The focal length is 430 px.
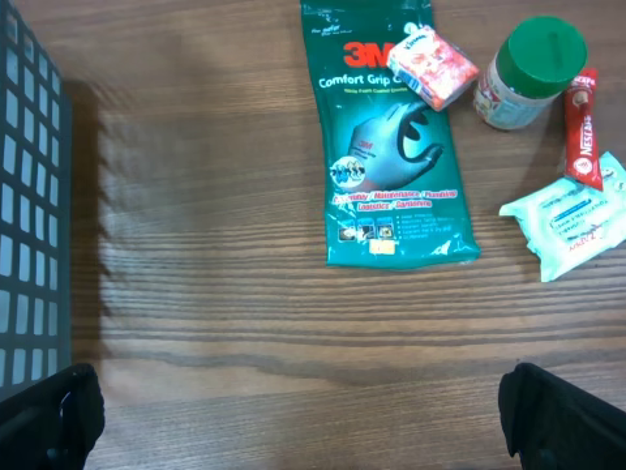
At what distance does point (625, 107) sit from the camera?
433mm

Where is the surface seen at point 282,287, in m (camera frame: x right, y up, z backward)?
(-0.028, -0.048, -0.387)

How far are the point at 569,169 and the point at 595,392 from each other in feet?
0.644

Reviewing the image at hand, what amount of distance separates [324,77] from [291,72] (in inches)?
1.72

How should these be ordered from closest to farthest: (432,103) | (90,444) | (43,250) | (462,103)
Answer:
(90,444) < (43,250) < (432,103) < (462,103)

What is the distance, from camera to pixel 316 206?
0.406 metres

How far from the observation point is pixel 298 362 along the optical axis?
372mm

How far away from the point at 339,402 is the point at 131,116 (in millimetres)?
345

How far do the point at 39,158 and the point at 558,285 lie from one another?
18.08 inches

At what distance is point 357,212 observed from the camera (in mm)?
381

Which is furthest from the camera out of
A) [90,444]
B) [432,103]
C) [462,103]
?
[462,103]

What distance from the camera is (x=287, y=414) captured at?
0.361 meters

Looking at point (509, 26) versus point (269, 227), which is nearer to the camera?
point (269, 227)

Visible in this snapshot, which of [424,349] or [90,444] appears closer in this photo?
[90,444]

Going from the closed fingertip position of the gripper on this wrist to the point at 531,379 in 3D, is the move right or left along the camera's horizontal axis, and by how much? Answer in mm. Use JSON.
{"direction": "right", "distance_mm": 48}

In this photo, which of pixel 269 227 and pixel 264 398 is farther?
pixel 269 227

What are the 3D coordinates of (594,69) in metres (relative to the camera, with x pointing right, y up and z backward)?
(0.295, 0.173, -0.444)

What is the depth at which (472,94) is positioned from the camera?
43.7cm

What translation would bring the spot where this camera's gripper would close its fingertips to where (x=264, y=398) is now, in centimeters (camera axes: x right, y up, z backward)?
(-4.0, -10.8, -27.0)

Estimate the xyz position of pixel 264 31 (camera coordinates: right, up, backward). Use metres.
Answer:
(-0.053, 0.219, -0.456)

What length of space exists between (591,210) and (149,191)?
40.9 centimetres

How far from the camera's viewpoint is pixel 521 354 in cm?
37.3

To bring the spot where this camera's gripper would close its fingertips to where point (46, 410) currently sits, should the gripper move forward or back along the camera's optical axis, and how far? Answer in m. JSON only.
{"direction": "back", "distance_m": 0.020}

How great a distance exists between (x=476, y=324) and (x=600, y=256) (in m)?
0.137

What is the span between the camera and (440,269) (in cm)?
39.2

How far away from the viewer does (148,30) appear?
1.498 feet

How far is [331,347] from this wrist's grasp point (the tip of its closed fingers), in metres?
0.288
